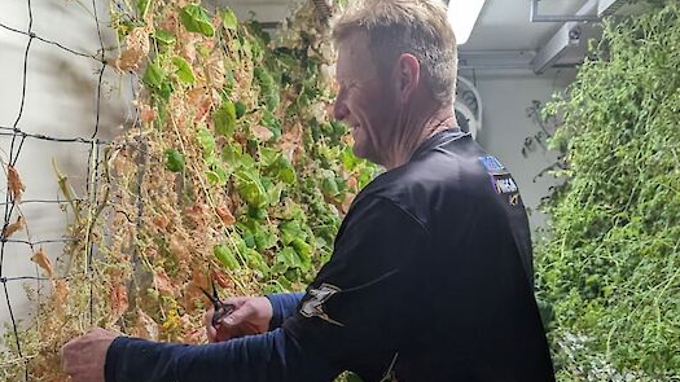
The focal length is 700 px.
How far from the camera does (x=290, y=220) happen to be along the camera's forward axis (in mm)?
2058

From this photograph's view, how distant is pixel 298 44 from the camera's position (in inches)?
102

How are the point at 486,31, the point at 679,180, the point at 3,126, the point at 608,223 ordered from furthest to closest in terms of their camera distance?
the point at 486,31, the point at 608,223, the point at 679,180, the point at 3,126

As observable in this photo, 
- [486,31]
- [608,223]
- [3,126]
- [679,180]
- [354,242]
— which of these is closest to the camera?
[354,242]

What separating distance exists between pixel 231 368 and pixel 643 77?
218 centimetres

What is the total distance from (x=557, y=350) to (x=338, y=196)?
2.93 feet

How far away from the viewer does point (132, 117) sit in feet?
5.81

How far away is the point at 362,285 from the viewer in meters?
1.04

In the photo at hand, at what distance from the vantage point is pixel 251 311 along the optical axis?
4.45ft

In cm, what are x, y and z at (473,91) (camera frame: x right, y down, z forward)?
(82, -62, 432)

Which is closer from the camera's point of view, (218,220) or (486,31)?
(218,220)

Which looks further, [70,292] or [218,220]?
[218,220]

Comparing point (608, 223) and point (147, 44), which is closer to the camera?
point (147, 44)

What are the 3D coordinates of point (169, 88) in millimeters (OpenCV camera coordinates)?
(-369, -221, 1496)

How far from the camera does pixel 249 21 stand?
2.59m

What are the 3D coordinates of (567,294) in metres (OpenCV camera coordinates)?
(0.91, 0.41, 2.84)

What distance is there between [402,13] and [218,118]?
0.62 meters

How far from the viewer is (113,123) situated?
1.77 m

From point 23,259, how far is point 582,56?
3.35 metres

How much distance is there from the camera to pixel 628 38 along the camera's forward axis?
111 inches

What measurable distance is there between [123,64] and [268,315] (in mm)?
572

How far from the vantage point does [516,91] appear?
4.42m

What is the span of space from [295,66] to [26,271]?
1420 millimetres
